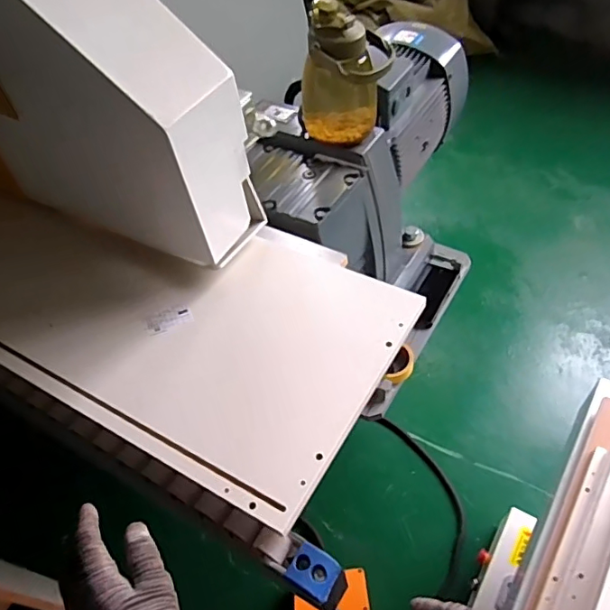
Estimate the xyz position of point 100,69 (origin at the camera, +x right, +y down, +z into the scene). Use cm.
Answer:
(-19.2, -22.1, 52.4)

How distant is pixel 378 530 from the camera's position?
1308 mm

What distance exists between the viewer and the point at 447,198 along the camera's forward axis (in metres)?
2.26

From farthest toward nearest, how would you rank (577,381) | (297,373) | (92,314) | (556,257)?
(556,257) → (577,381) → (92,314) → (297,373)

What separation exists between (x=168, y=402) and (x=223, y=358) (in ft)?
0.28

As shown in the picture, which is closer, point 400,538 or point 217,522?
point 217,522

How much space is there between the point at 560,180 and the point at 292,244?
1883mm

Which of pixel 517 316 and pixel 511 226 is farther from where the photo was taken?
pixel 511 226

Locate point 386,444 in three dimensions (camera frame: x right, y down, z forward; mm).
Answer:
(236, 405, 1463)

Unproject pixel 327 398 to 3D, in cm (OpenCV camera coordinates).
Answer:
(2.6, 10.8, 58.8)

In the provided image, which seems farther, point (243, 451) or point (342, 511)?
point (342, 511)

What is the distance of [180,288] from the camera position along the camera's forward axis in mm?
711

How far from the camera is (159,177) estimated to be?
0.59 metres

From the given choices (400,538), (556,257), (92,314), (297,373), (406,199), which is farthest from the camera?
(406,199)

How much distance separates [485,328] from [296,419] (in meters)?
1.31

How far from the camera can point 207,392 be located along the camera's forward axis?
0.61 metres

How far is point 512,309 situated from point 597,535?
1.13 m

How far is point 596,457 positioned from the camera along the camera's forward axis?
84.9 cm

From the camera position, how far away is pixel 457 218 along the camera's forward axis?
2.17m

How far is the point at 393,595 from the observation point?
1.23 meters

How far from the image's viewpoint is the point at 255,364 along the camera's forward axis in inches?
25.24

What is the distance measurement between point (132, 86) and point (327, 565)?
507 mm

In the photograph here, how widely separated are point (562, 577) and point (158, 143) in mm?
793
